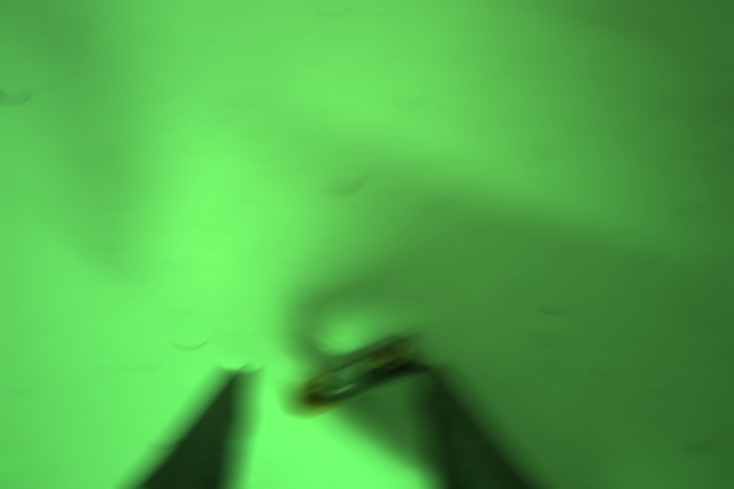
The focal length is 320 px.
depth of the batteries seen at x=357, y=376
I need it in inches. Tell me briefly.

Its depth is about 3.9 inches.

